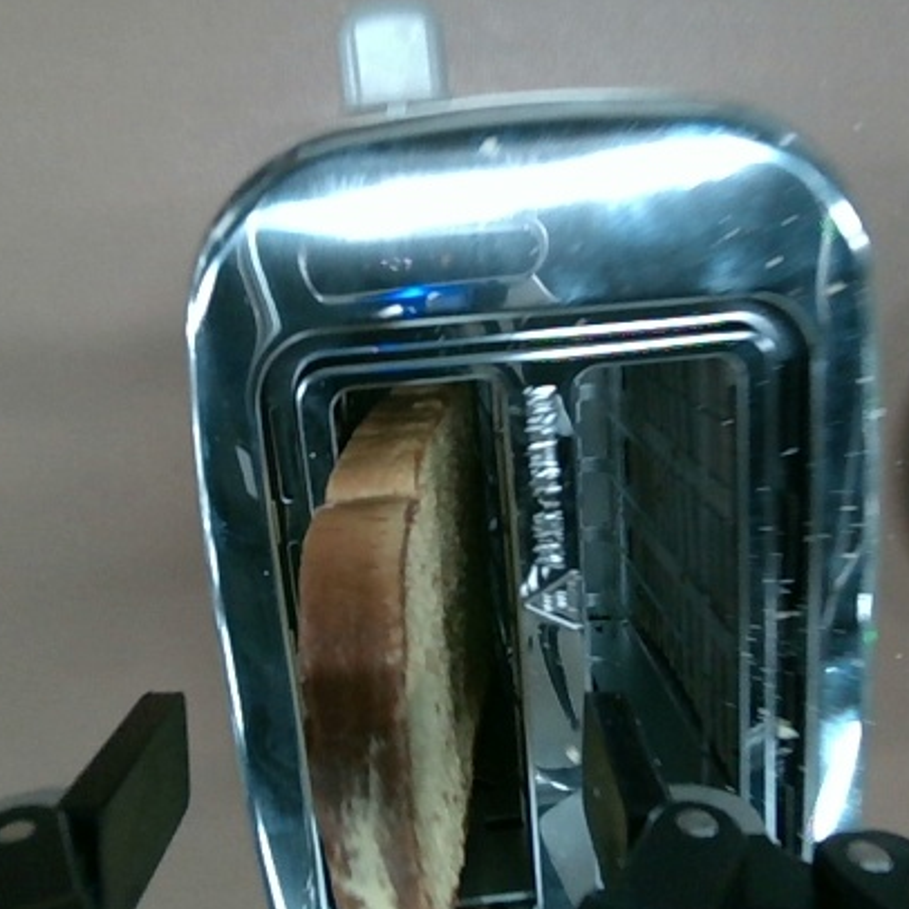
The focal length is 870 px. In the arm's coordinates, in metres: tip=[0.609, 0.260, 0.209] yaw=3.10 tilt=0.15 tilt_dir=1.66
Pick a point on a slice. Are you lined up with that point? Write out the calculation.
Slice: pixel (395, 632)
Going straight down, the gripper lands at: (384, 724)
Error right in the picture ~ 0.003 m
Error up in the picture ~ 0.025 m
Picture right, in the arm's axes = (cos(yaw), sin(yaw)) = (cos(3.10), sin(3.10)) = (-0.999, 0.042)
Picture up, in the arm's axes = (-sin(yaw), cos(yaw)) = (-0.042, -0.999)
Move = error right * picture right + error up * picture up = 0.003 * (-0.999, 0.042) + 0.025 * (-0.042, -0.999) = (-0.004, -0.025) m
Target = tip + move = (0.609, 0.260) + (-0.004, -0.025) = (0.605, 0.235) m
Distance to move = sqrt((-0.004)**2 + (-0.025)**2) = 0.025 m
Lined up (within 0.02 m)? 0.025 >= 0.02, so no
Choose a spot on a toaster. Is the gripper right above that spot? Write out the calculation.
Toaster: pixel (634, 265)
Going straight down, the gripper lands at: (384, 724)
Error right in the picture ~ 0.052 m
Error up in the picture ~ 0.082 m
Picture right, in the arm's axes = (cos(yaw), sin(yaw)) = (cos(3.10), sin(3.10)) = (-0.999, 0.042)
Picture up, in the arm's axes = (-sin(yaw), cos(yaw)) = (-0.042, -0.999)
Move = error right * picture right + error up * picture up = 0.052 * (-0.999, 0.042) + 0.082 * (-0.042, -0.999) = (-0.055, -0.080) m
Target = tip + move = (0.609, 0.260) + (-0.055, -0.080) = (0.554, 0.180) m
Distance to move = sqrt((-0.055)**2 + (-0.080)**2) = 0.097 m
Lined up (within 0.02 m)? 0.097 >= 0.02, so no
